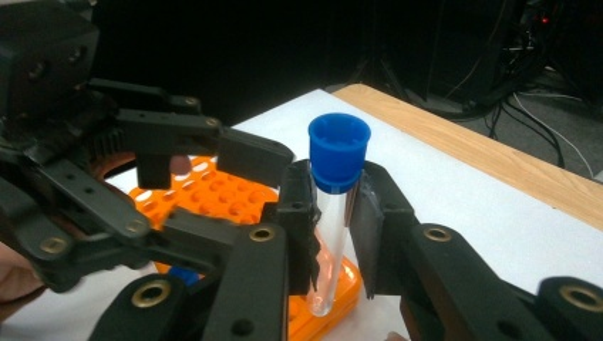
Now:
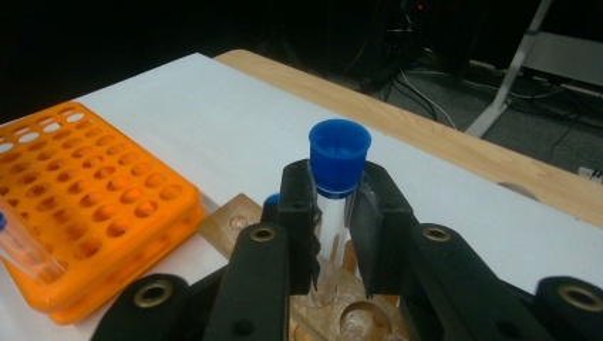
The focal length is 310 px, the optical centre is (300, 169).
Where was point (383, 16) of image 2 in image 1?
[501, 35]
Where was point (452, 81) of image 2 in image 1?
[583, 106]
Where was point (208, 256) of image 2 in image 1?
out of view
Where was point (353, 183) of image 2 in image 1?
on the gripper
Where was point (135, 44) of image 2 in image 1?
[246, 67]
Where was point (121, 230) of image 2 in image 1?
hidden
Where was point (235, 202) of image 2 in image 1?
hidden
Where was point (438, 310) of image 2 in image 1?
on the gripper
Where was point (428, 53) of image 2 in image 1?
[550, 72]
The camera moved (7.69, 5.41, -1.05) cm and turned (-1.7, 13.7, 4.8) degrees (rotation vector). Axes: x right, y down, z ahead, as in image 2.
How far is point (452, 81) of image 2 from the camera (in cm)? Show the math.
Match in image 1: (583, 106)
Lens distortion: small
Corrected for the turn = (583, 106) rotated by (1.7, -13.7, -4.8) degrees = (466, 90)
Parallax in x = 466 - 452 = 14 px
Pixels from centre = 466 - 300 = 166 px
Depth = (focal length × move right - pixels from centre × move ahead) / parallax = (310 × 7.69 - 166 × (-1.05)) / 14 = (2383.9 - (-174.3)) / 14 = 2558.2 / 14 = 182.7 cm
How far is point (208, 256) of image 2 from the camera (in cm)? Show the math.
Match in image 1: out of view, so can't triangulate
Estimated depth ≈ 26.0 cm
